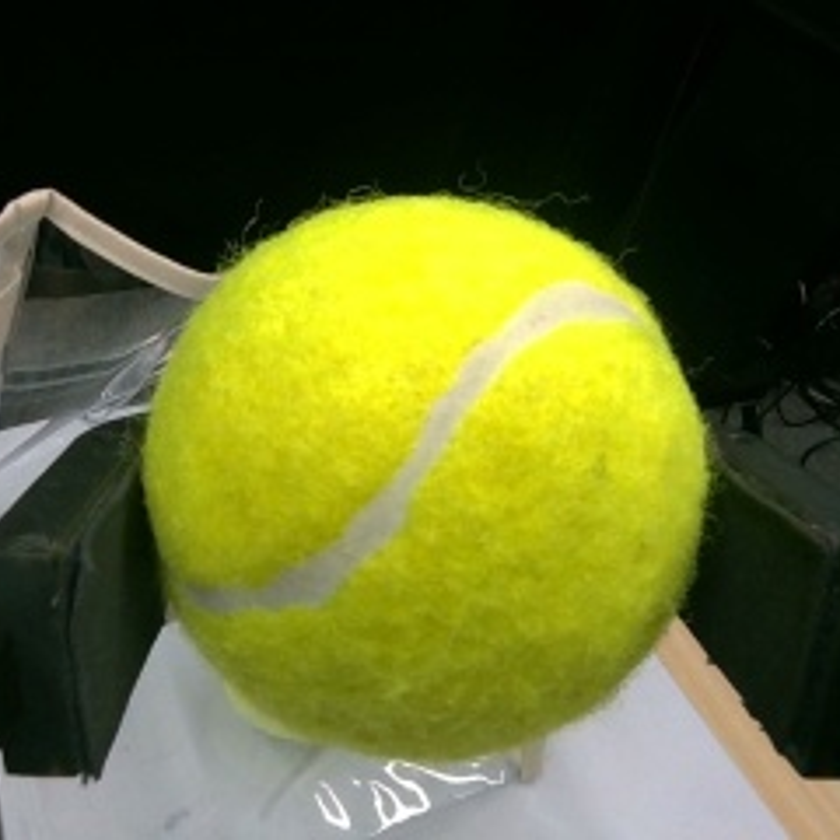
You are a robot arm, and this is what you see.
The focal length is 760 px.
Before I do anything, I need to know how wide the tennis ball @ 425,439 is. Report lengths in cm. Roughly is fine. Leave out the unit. 6
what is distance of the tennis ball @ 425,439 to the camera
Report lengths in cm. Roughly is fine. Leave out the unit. 7
